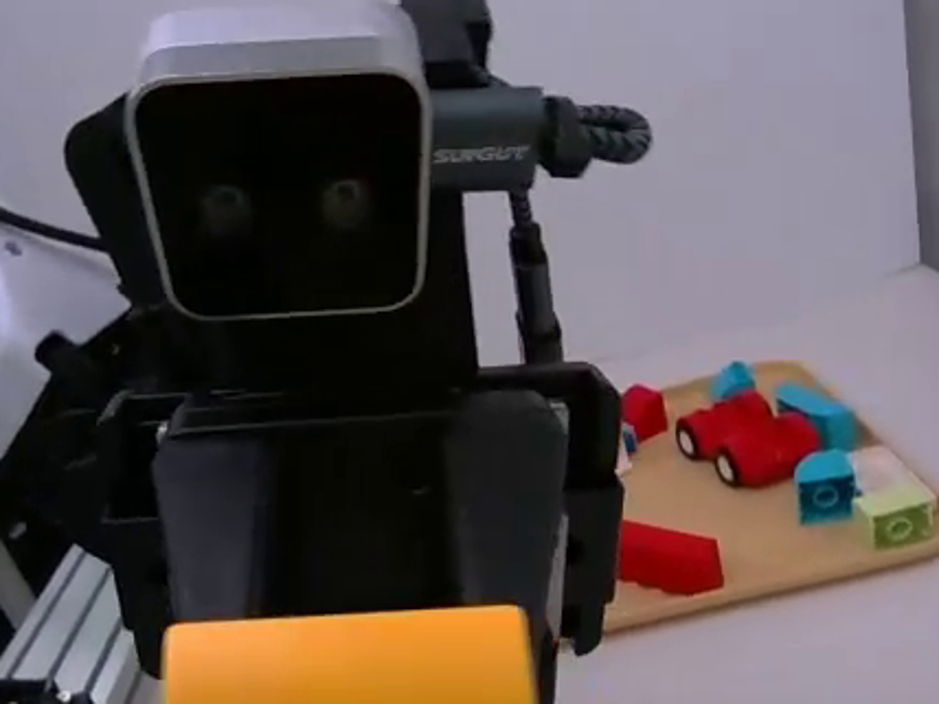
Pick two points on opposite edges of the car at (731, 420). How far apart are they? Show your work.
Real size: about 6.7 cm
Opposite edges: (678, 447), (768, 402)
Size in pixels = sqrt((768 - 678)^2 + (447 - 402)^2) = 101 px
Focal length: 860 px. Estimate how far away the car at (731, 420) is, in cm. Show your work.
Distance = focal length * real size / size in pixels = 860 * 6.7 / 101 = 57.0 cm
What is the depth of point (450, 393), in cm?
15.9
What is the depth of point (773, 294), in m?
0.765
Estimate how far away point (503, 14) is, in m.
0.670
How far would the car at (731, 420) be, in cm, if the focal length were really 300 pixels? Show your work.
Distance = focal length * real size / size in pixels = 300 * 6.7 / 101 = 19.9 cm
